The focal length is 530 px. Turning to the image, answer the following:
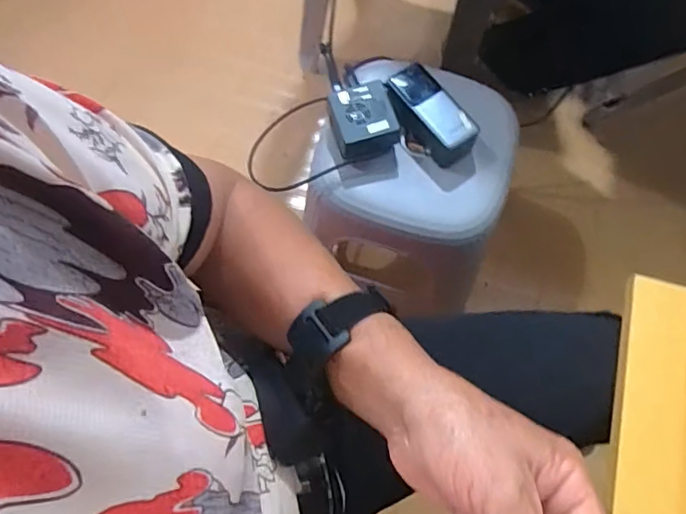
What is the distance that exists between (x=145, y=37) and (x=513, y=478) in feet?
4.08

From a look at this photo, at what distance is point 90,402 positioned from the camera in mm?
179

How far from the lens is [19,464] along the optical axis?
0.524ft

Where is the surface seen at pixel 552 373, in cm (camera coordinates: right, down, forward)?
(17.9, 10.0, 44.5)

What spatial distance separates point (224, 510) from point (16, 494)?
88mm

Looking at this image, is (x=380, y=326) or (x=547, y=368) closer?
(x=380, y=326)

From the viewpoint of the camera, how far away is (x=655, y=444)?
386mm

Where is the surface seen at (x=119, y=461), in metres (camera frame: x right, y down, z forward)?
(-0.077, 0.071, 0.184)

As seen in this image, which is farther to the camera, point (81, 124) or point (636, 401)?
point (636, 401)

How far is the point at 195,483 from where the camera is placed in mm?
206

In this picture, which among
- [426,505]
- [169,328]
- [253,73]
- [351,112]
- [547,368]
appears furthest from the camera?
[253,73]

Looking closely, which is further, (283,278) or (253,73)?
(253,73)

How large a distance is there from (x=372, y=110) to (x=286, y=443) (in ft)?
1.51

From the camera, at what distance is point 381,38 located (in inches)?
52.81

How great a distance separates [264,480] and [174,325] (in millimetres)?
106

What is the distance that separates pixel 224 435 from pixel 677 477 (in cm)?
34.3

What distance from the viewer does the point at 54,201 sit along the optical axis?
7.13 inches

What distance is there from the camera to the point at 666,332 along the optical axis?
407mm

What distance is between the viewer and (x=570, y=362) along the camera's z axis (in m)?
0.44

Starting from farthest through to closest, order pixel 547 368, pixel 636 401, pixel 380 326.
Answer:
pixel 547 368 > pixel 636 401 > pixel 380 326

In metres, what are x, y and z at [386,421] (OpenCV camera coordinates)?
(0.022, 0.083, 0.264)

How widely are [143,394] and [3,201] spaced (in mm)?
80

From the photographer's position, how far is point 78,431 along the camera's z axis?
0.569 ft
